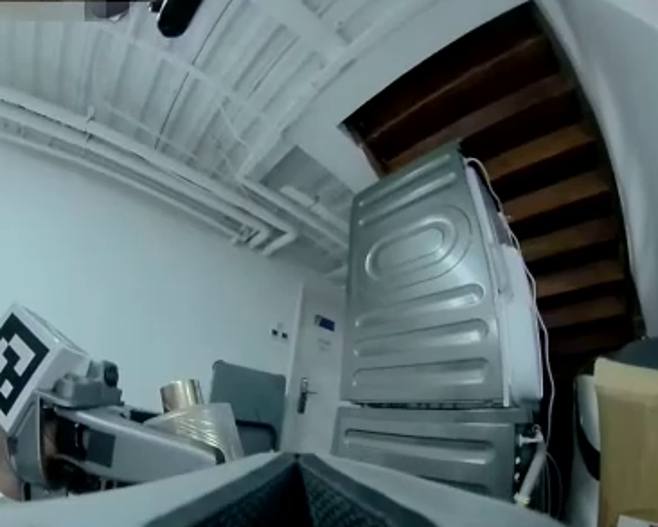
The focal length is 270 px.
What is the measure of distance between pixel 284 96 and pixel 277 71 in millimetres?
173

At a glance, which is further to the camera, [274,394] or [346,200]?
[346,200]

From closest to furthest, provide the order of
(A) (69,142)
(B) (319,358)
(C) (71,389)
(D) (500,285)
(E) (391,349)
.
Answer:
1. (C) (71,389)
2. (D) (500,285)
3. (E) (391,349)
4. (A) (69,142)
5. (B) (319,358)

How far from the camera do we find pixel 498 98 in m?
1.36

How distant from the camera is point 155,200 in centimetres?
208.6

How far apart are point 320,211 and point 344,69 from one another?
1054 mm

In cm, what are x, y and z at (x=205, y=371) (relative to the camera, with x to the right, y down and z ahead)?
(-96.0, 82.2, 186.2)

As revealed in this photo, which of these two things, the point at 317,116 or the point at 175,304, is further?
the point at 175,304

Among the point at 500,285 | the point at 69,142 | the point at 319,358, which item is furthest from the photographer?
the point at 319,358

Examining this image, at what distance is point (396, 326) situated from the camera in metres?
0.76

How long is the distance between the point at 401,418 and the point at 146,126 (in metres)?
2.46

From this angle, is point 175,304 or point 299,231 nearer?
point 175,304

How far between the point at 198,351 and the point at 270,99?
189.2cm

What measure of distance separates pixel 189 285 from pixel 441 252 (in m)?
1.94

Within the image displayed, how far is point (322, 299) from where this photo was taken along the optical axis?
118.55 inches

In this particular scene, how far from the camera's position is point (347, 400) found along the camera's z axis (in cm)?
74.7

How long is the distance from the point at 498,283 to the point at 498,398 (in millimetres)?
284

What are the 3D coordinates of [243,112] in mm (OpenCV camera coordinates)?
(-564, -1068, 1769)

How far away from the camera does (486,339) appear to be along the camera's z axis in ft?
1.87

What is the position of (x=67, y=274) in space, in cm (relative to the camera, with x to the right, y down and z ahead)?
(-180.9, -0.7, 141.7)

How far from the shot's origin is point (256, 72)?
5.065 ft

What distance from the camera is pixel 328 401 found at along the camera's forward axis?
100.18 inches

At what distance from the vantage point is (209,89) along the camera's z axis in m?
1.61
